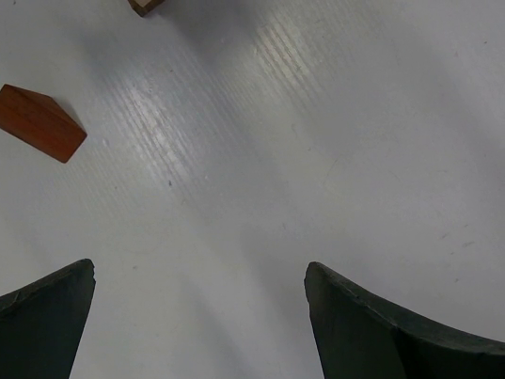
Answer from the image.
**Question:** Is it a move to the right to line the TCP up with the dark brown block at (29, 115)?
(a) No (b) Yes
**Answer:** a

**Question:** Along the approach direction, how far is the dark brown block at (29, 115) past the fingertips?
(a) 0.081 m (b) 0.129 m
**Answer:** b

